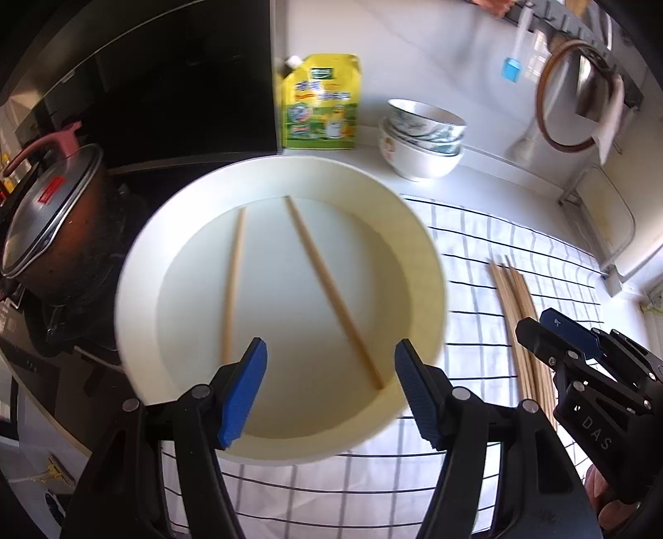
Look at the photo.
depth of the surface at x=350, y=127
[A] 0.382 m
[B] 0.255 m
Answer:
A
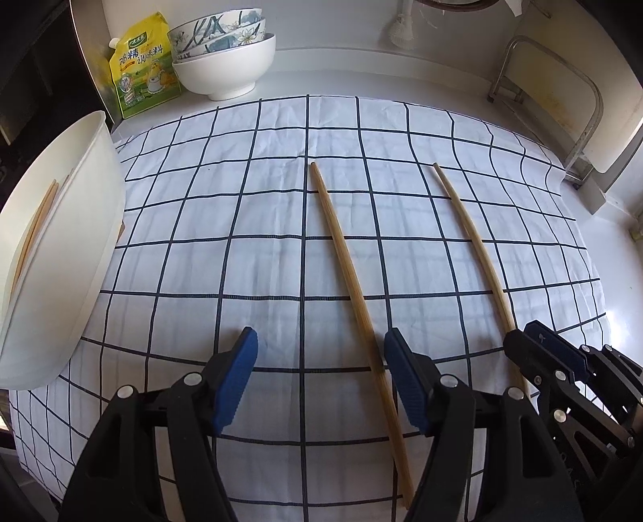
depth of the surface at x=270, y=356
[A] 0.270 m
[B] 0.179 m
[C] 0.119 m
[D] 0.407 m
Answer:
C
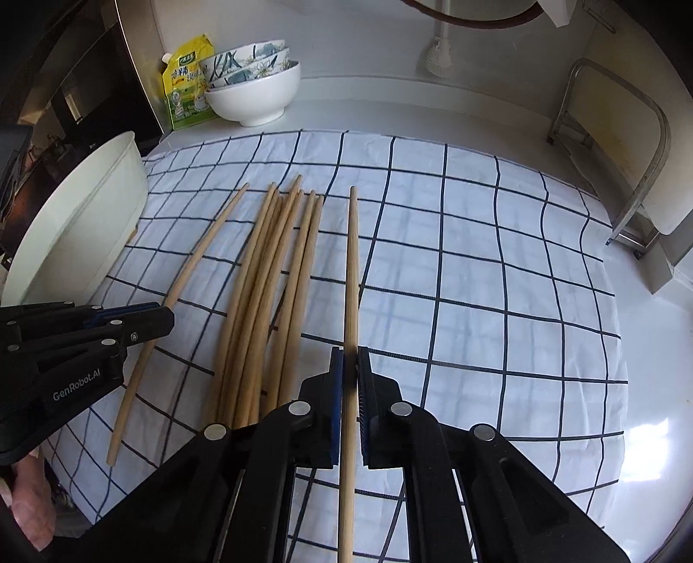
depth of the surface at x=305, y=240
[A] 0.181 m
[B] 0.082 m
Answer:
A
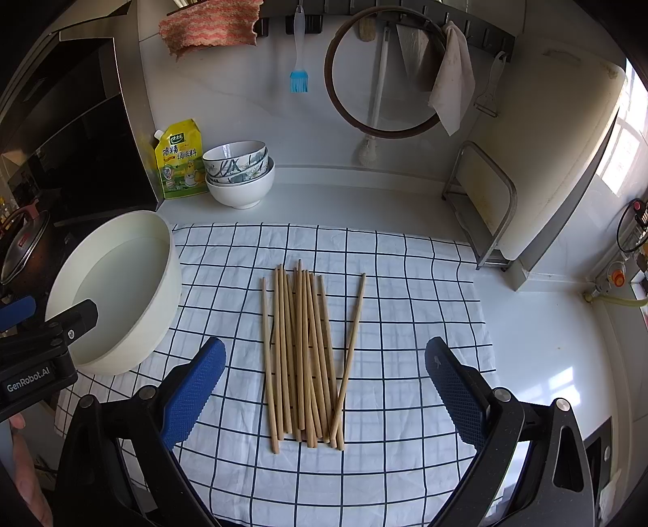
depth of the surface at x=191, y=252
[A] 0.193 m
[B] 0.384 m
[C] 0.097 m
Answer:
B
